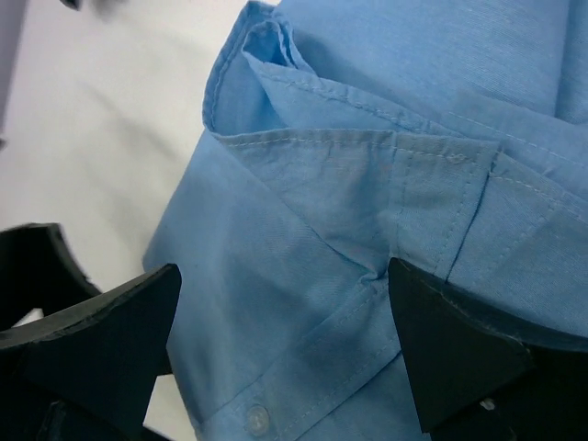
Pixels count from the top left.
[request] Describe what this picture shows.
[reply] Two dark gripper fingers are positioned over a crumpled blue garment with stitched seams, lying on a pale surface.
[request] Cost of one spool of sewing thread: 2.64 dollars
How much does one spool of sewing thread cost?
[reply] One spool of sewing thread costs 2.64 dollars.
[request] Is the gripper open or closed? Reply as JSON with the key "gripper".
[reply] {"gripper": "open"}
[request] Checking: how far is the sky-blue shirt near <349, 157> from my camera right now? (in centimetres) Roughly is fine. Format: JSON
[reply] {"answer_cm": 14}
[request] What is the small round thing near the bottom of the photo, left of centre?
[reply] It is a button sewn onto the fabric.
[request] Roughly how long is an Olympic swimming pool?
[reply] 50 metres
